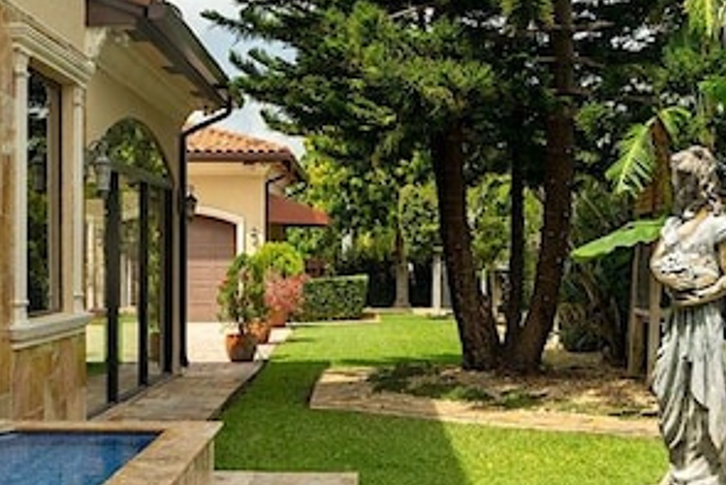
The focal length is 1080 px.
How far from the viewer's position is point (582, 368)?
17599 mm

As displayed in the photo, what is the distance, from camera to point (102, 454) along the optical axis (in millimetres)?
6930

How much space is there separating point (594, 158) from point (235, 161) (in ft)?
43.1

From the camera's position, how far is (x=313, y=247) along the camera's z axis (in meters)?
33.3

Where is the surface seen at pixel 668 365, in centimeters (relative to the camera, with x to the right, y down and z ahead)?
(166, 67, 591)

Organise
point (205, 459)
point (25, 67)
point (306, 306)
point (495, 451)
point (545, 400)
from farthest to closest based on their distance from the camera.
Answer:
point (306, 306), point (545, 400), point (495, 451), point (25, 67), point (205, 459)

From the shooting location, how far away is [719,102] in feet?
38.4

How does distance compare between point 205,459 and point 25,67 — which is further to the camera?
point 25,67

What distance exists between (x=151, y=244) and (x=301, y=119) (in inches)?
127

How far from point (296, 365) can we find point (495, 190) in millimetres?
12952

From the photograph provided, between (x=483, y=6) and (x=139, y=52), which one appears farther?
(x=483, y=6)

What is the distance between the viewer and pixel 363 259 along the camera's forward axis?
114ft

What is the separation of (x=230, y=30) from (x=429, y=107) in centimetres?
435

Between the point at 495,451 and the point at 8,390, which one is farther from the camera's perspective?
the point at 495,451

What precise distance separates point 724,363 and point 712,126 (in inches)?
269

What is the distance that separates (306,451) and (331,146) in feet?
27.5

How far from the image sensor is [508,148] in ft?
55.6

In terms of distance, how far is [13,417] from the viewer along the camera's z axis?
26.7 feet

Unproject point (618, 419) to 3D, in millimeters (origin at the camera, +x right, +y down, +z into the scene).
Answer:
(3028, 2096, 12827)

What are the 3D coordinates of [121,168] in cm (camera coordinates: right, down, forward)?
(-272, -83, 1221)

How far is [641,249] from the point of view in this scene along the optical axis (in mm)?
15941

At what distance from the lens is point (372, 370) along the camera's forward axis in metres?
17.2

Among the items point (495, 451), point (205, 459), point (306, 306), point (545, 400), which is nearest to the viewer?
point (205, 459)
